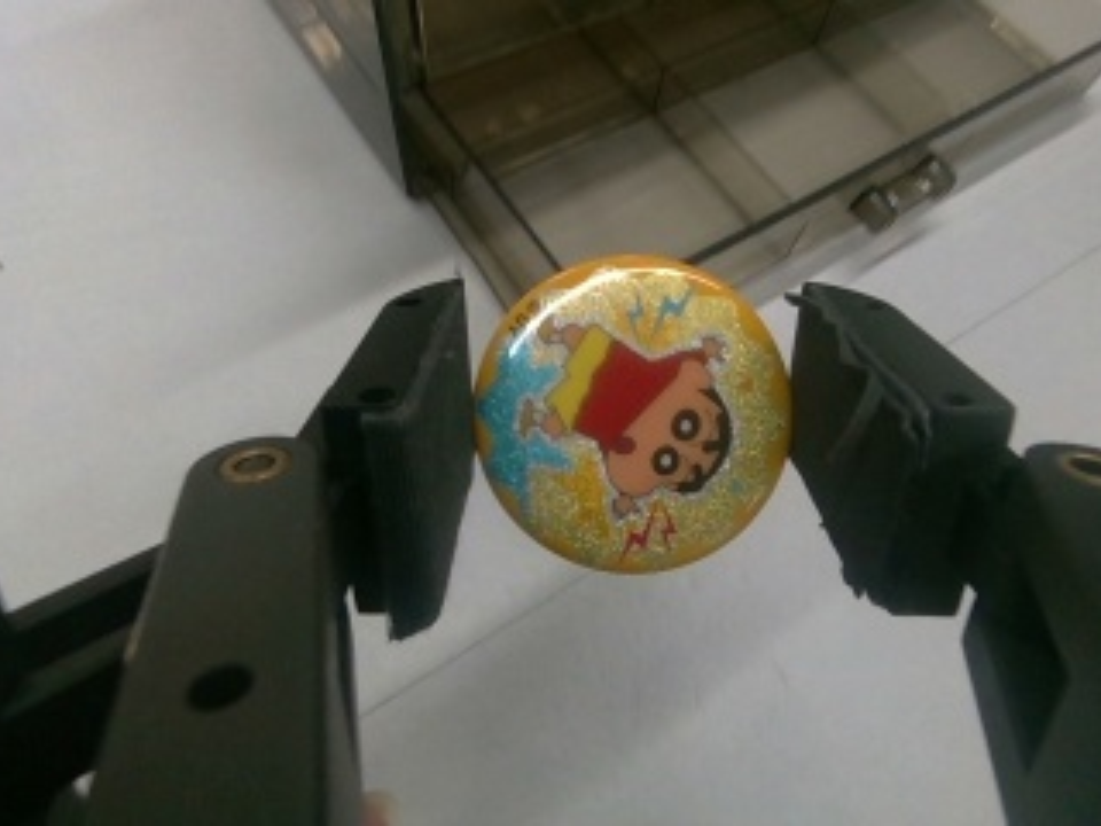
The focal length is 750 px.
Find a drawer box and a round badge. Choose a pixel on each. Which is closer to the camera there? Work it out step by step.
Drawer box: at (720, 132), depth ≈ 23.7 cm
Round badge: at (634, 380), depth ≈ 9.5 cm
Compare the depths: 9.5 < 23.7
Closer: round badge
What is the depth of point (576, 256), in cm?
21.0
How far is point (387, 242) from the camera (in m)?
0.207
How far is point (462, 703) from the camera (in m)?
0.155
